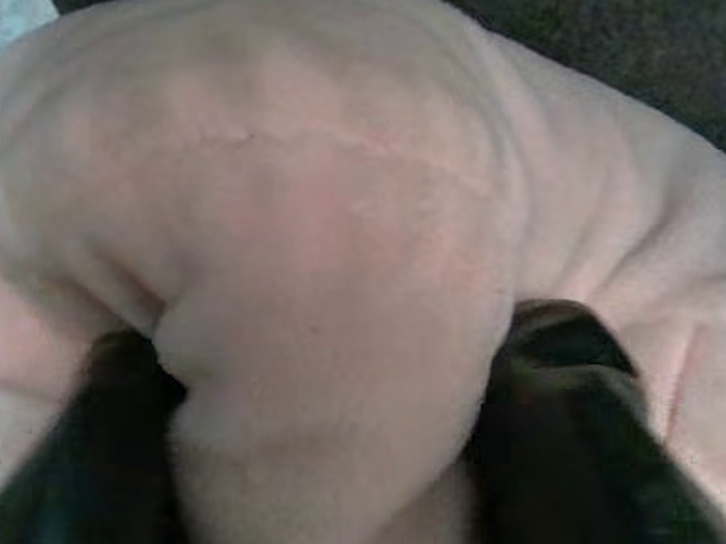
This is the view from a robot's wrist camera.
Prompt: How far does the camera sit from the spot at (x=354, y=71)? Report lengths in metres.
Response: About 0.07 metres from the camera.

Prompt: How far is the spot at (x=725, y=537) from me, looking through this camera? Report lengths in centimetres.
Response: Roughly 6 centimetres from the viewpoint.

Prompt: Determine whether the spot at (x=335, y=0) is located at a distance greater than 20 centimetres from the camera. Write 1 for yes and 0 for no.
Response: 0

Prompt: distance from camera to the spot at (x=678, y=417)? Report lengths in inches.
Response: I'd say 4 inches.

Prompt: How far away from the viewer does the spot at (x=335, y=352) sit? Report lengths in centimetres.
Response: About 7 centimetres from the camera.

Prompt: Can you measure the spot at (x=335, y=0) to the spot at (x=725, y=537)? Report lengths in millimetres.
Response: I'd say 60 millimetres.

